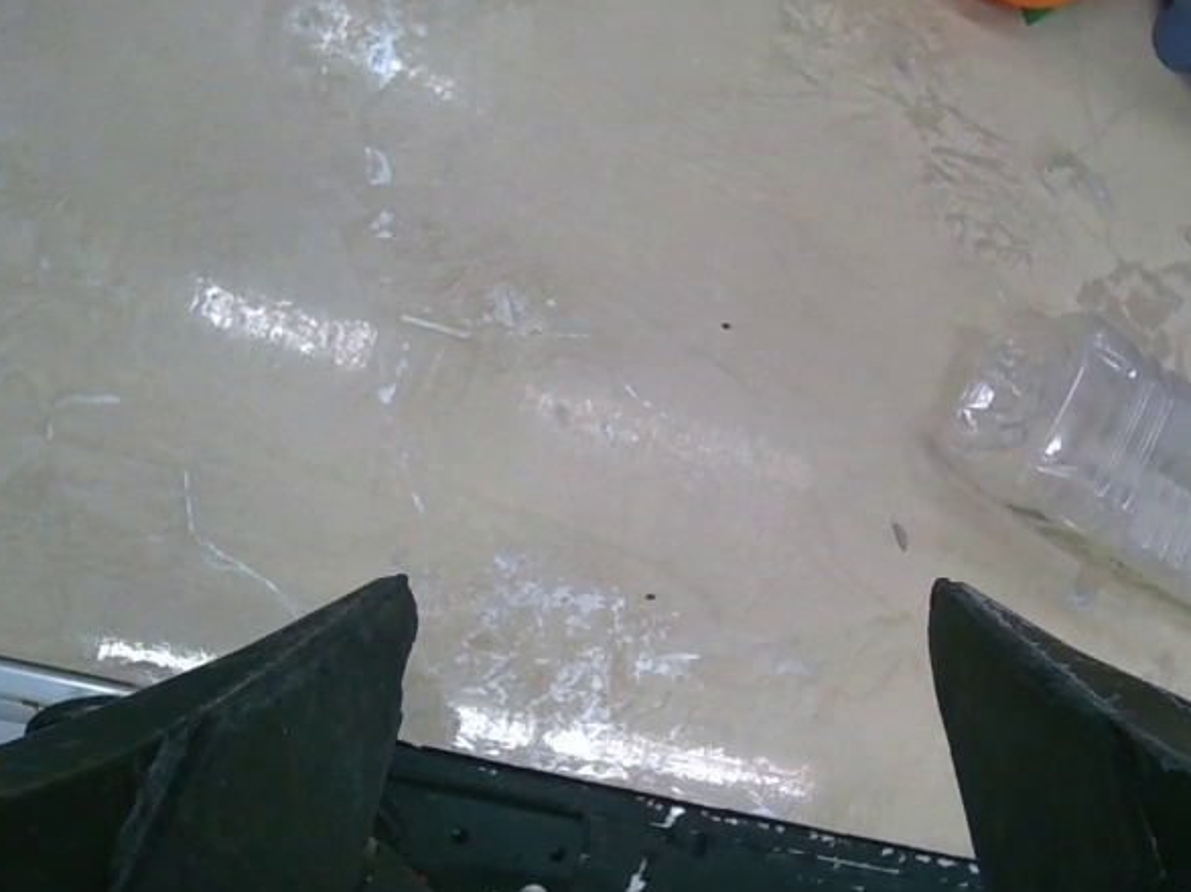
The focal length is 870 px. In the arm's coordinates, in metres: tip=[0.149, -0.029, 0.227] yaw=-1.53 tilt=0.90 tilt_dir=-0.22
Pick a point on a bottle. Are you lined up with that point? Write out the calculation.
Bottle: at (1088, 438)
Spot straight below the gripper: (524, 524)
Gap right in the image ≈ 0.221 m
Gap up in the image ≈ 0.037 m
Image right, in the arm's axes = (cos(yaw), sin(yaw)) = (cos(-1.53), sin(-1.53)) = (0.041, -0.999)
Image up, in the arm's axes = (-sin(yaw), cos(yaw)) = (0.999, 0.041)
Move = gap right * image right + gap up * image up = 0.221 * (0.041, -0.999) + 0.037 * (0.999, 0.041) = (0.046, -0.219) m
Target = tip + move = (0.149, -0.029) + (0.046, -0.219) = (0.195, -0.248) m
Length of the move = sqrt(0.046^2 + (-0.219)^2) = 0.224 m
Lined up (within 0.02 m)? 0.224 >= 0.02, so no
